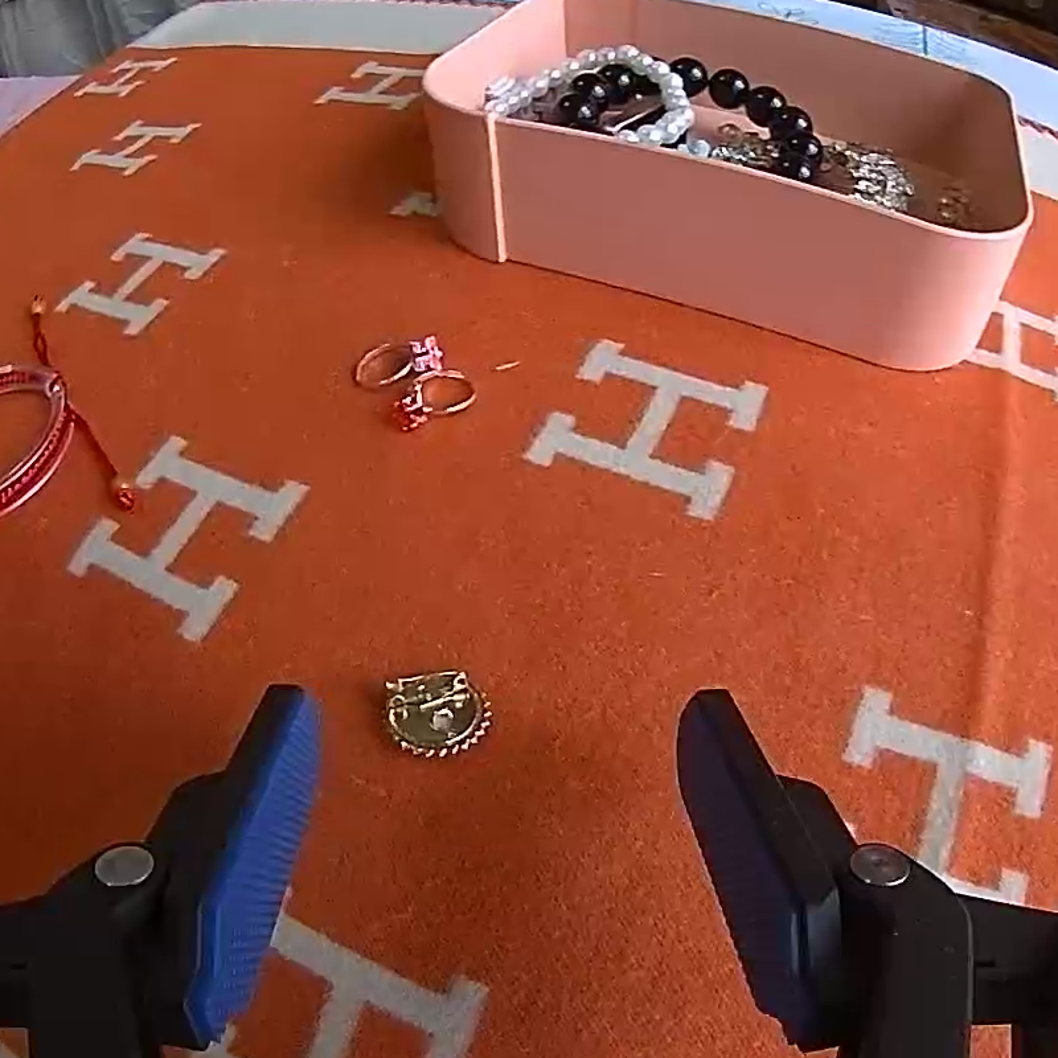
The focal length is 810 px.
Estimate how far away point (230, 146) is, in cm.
29.2
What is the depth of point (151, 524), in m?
0.18
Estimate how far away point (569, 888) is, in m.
0.13
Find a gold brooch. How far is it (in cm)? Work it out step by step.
Location: (438, 716)
Opposite edges: (384, 714), (491, 714)
Apparent size = 491 - 384 = 107 px
Physical size ≈ 2.0 cm
Depth = focal length * physical size / apparent size = 810 * 2.0 / 107 = 15.1 cm
